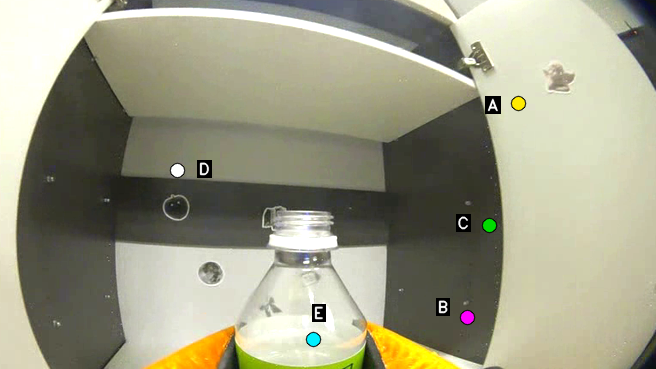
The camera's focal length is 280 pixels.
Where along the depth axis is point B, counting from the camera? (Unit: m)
0.297

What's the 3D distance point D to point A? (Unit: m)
0.471

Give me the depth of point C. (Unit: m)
0.298

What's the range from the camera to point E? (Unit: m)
0.092

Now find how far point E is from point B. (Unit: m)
0.312

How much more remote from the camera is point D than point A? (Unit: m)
0.113

